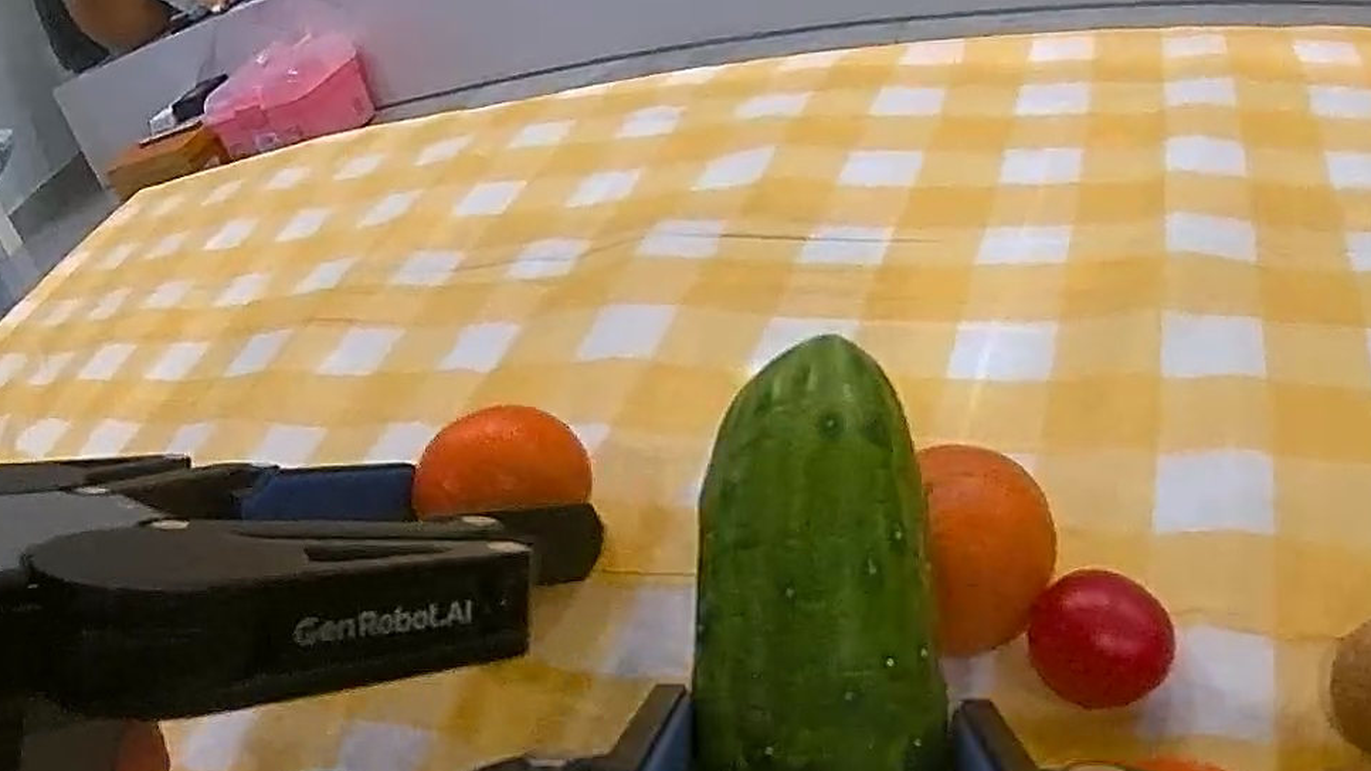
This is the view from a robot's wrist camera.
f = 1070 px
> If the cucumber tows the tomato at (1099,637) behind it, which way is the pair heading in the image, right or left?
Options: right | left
left
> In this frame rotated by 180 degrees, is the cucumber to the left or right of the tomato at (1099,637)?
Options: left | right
right
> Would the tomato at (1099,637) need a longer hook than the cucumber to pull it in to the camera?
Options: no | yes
yes
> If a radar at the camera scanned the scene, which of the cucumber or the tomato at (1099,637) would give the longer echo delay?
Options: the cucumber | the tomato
the tomato
